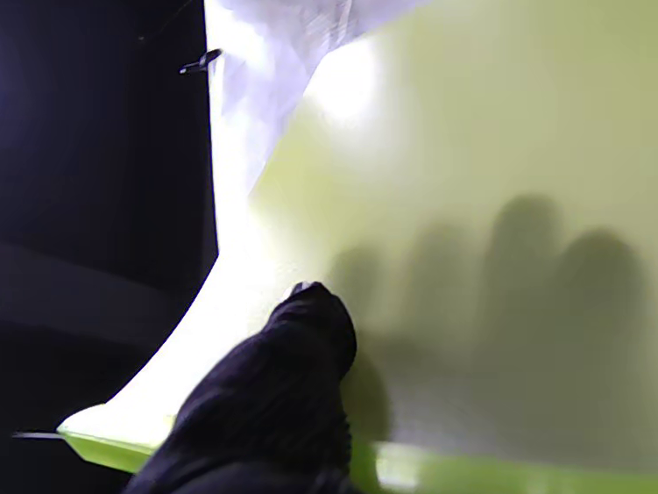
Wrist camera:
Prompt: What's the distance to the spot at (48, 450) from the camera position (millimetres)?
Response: 2041 mm

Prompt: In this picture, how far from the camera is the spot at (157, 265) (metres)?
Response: 2.902 m

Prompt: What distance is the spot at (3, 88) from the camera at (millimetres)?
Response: 2472 mm

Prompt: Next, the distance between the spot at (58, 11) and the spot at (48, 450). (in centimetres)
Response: 227.6 cm

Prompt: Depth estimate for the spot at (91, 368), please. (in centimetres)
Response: 224.3 cm

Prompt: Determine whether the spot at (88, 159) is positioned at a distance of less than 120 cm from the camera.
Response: No

